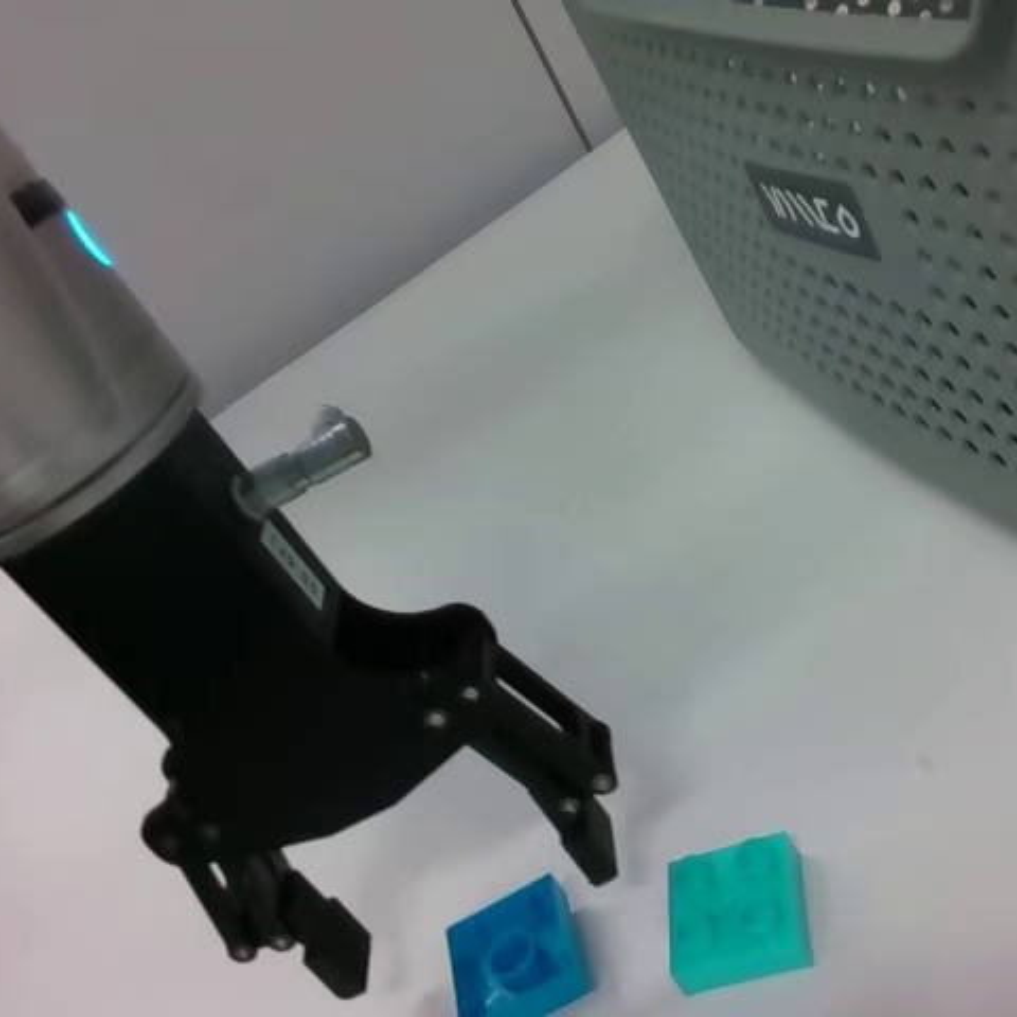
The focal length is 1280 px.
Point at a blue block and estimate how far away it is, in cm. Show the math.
Position in the image: (520, 965)
Endpoints: (455, 976), (577, 935)
Span in pixels = sqrt((577 - 455)^2 + (976 - 935)^2) = 129 px
Actual span ≈ 3.3 cm
Depth = focal length * actual span / span in pixels = 1280 * 3.3 / 129 = 32.7 cm
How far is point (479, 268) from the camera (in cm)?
70.1
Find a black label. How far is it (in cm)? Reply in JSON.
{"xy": [816, 210], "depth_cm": 32.7}
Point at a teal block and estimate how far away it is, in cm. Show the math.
Position in the image: (736, 899)
Endpoints: (669, 929), (803, 897)
Span in pixels = sqrt((803 - 669)^2 + (929 - 897)^2) = 138 px
Actual span ≈ 3.2 cm
Depth = focal length * actual span / span in pixels = 1280 * 3.2 / 138 = 29.7 cm
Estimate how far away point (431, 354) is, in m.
0.644
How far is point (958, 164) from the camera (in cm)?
25.8
